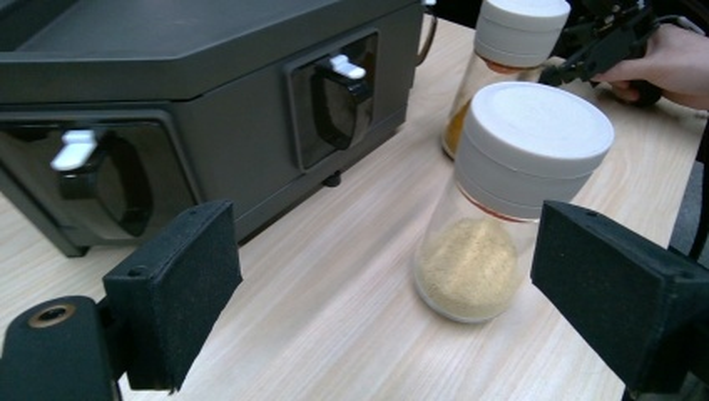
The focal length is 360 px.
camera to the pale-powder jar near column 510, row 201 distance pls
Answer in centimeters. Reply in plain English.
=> The depth of the pale-powder jar near column 510, row 201 is 12.7 centimeters.
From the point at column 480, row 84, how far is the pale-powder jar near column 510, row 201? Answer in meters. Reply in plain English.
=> The real-world distance between the point at column 480, row 84 and the pale-powder jar near column 510, row 201 is approximately 0.119 meters.
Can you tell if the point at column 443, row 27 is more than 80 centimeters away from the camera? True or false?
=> False.
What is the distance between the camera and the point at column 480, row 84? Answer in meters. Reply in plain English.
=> The z-distance from the camera to the point at column 480, row 84 is 0.221 meters.
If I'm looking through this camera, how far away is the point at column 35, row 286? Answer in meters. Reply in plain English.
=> From the viewpoint of this photo, the point at column 35, row 286 is 0.183 meters away.
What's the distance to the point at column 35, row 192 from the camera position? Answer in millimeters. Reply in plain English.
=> The distance from the camera to the point at column 35, row 192 is 162 millimeters.
